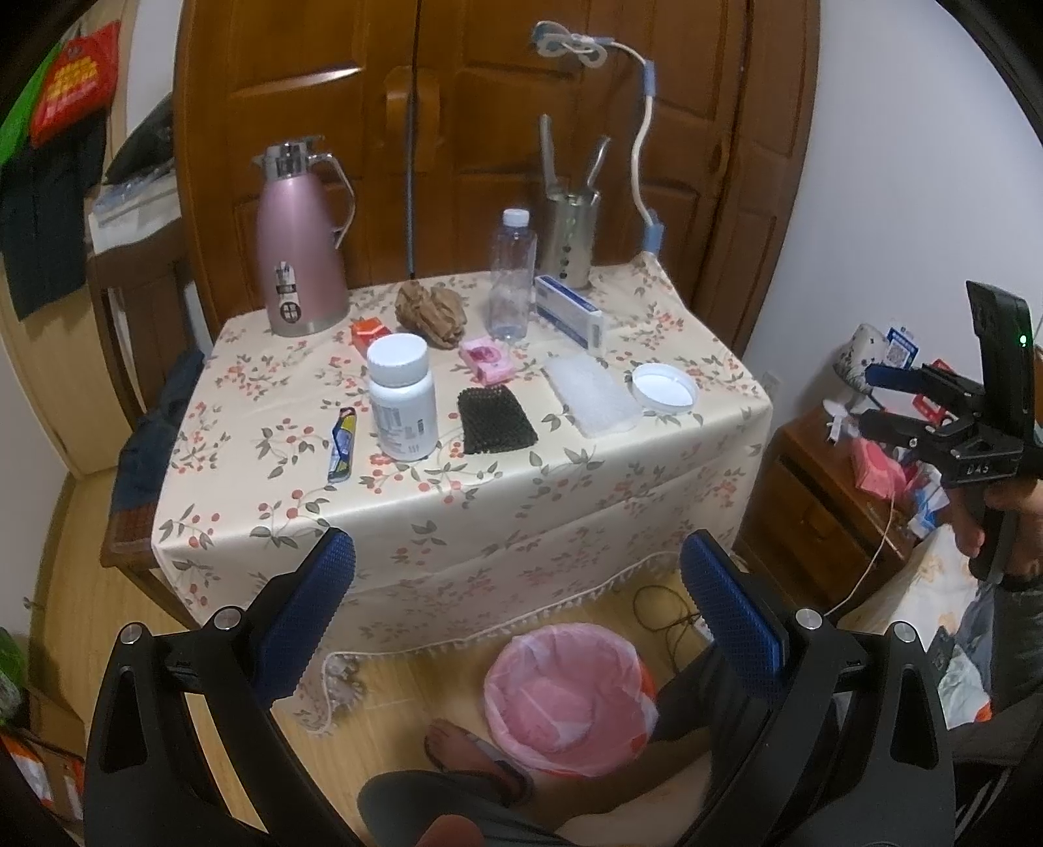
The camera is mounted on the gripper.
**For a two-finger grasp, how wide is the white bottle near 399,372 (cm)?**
My estimate is 6 cm.

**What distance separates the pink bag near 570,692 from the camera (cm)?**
79 cm or so.

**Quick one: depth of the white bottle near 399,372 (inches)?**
It's roughly 12 in from the lens.

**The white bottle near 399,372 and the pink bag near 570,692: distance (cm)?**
About 86 cm apart.

